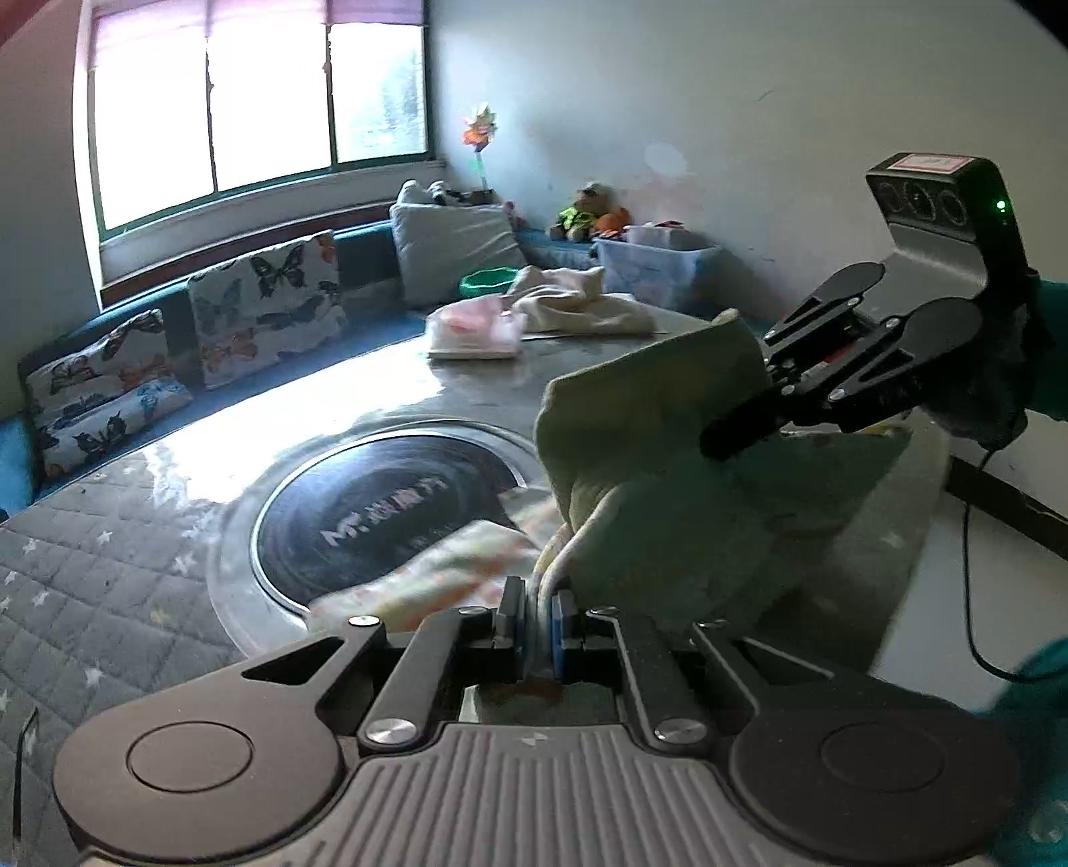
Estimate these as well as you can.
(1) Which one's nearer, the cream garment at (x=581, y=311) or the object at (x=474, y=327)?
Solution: the object at (x=474, y=327)
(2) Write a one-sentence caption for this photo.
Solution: Two grippers handle a piece of cloth over a table in a room with a window and a blue sofa.
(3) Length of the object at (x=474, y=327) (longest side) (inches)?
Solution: 5 inches
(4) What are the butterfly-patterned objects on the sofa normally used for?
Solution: Leaning on for comfort
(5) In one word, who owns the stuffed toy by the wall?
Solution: Unknown; the photo can't show who owns it.
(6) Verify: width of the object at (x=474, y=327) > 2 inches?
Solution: yes
